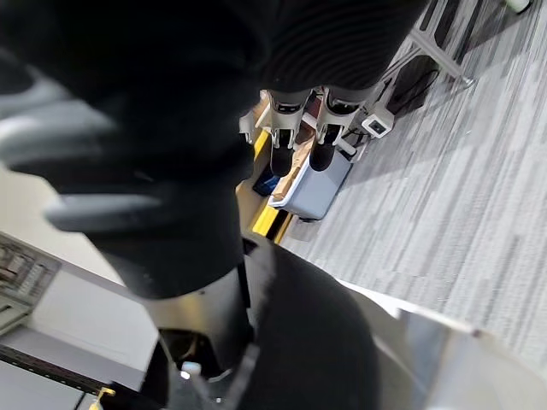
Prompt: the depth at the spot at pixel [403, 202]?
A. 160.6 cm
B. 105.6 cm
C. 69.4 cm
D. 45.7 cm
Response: B.

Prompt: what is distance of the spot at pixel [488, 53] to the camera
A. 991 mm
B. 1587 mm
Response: A.

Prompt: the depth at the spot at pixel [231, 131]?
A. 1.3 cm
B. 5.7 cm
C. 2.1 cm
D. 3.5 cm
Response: B.

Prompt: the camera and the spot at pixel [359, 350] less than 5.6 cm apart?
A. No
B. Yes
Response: A.

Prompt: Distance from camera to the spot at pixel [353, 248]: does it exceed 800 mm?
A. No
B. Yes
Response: B.

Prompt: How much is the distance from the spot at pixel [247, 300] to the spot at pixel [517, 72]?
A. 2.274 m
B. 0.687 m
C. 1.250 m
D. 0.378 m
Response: C.

